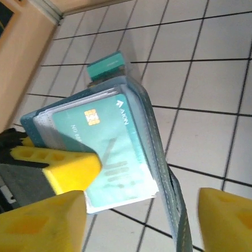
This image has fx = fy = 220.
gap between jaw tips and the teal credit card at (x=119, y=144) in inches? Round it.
Approximately 3 inches.

